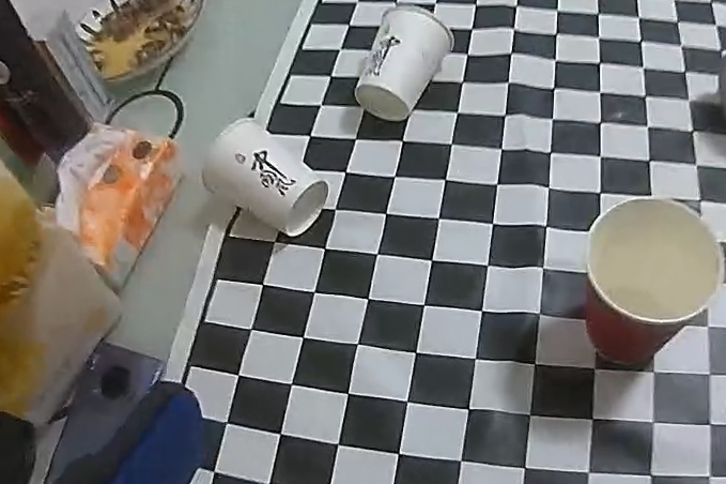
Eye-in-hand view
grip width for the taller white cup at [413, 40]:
2.4in
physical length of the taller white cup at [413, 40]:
4.3in
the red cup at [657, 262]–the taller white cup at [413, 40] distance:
12.2in
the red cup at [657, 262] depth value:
15.8in
